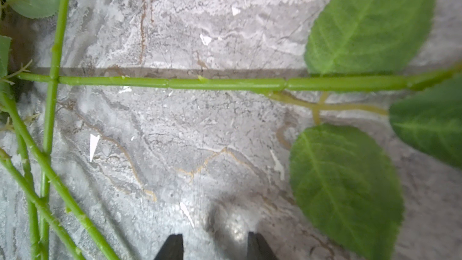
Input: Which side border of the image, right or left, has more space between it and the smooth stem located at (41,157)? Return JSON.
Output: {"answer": "right"}
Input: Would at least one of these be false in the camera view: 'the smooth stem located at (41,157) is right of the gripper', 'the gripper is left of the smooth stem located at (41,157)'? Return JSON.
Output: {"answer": "yes"}
